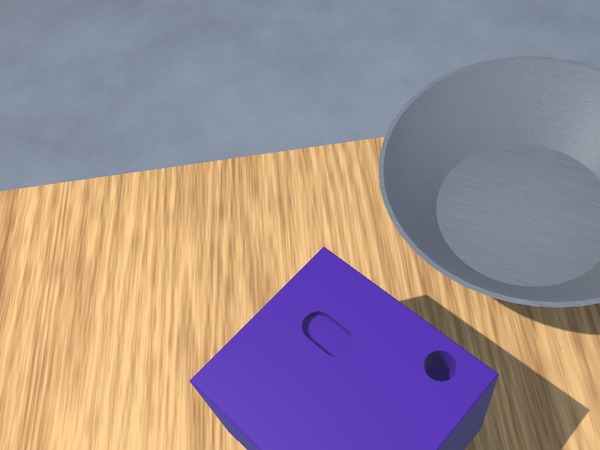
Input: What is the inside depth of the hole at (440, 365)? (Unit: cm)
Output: 1.5 centimetres.
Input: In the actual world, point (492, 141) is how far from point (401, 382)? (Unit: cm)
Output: 17.9 centimetres.
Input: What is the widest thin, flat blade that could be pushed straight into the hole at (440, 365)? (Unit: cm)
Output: 1.2 centimetres.
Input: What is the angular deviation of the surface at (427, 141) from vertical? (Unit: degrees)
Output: 37 degrees.
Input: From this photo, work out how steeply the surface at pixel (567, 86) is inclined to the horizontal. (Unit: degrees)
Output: 56 degrees.
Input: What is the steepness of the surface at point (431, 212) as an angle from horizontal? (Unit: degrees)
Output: 51 degrees.
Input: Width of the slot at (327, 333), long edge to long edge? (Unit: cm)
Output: 1.2 centimetres.
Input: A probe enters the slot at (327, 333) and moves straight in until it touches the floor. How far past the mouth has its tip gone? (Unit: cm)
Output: 0.3 centimetres.
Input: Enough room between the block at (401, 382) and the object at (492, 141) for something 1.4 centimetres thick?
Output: Yes.
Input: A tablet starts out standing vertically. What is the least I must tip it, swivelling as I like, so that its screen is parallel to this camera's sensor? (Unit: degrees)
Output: 56 degrees.
